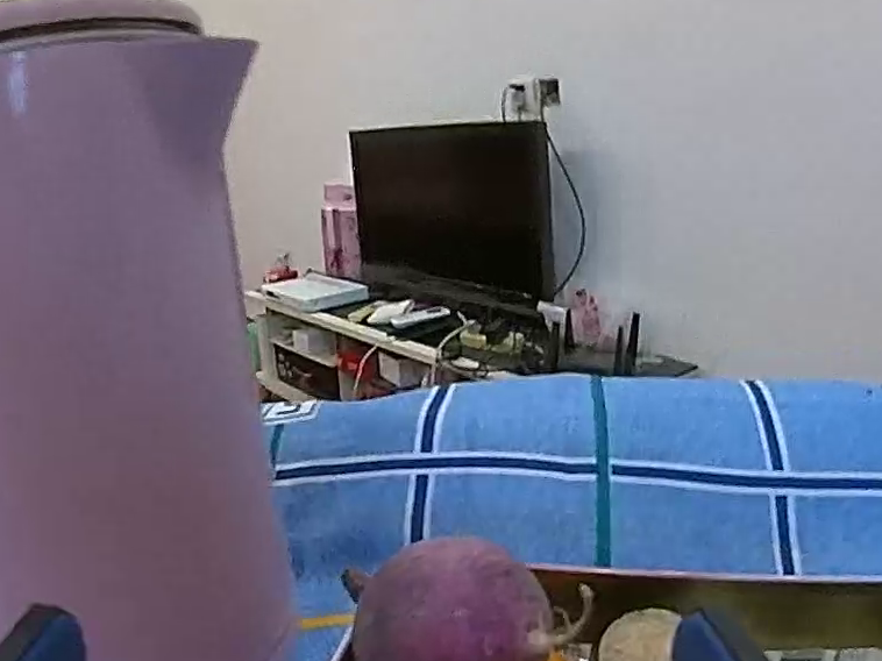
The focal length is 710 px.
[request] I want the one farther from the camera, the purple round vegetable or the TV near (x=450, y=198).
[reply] The TV.
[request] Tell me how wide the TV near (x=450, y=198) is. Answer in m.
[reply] About 0.481 meters.
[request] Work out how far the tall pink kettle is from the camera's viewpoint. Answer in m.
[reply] About 0.154 meters.
